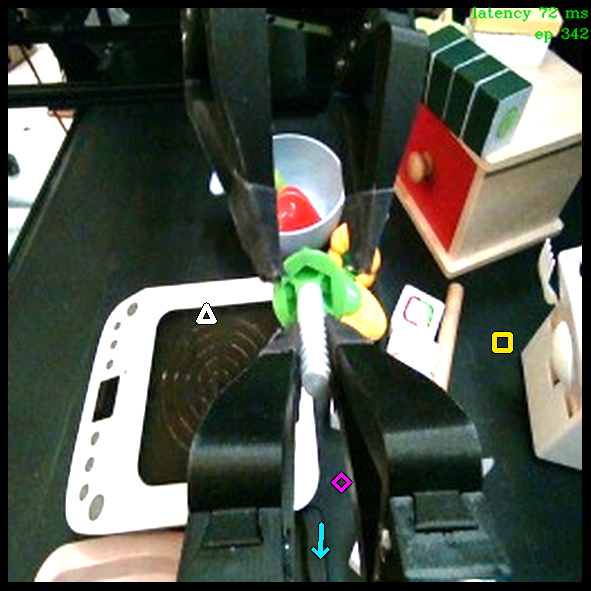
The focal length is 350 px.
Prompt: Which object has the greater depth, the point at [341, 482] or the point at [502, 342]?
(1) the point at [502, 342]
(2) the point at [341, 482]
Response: 1

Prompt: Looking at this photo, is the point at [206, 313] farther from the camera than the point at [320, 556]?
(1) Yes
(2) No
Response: 1

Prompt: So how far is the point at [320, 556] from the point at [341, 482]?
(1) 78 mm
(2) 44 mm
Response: 2

